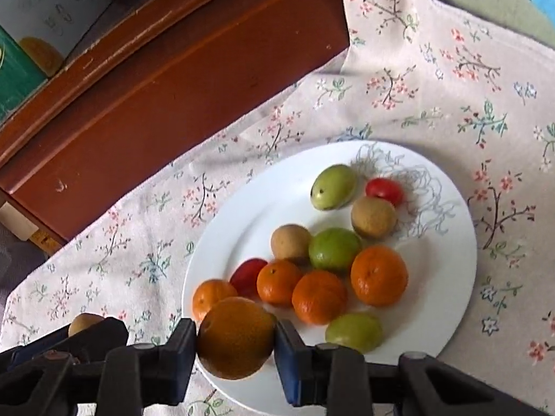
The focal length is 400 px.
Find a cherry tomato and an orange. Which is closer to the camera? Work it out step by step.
Cherry tomato: pixel (388, 189), depth ≈ 24.4 cm
Orange: pixel (379, 272), depth ≈ 20.4 cm
Compare the depths: 20.4 < 24.4
Closer: orange
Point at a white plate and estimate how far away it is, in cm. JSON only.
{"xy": [433, 235], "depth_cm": 22.1}
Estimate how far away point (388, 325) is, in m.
0.209
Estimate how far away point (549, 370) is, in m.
0.146
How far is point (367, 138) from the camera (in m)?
0.295
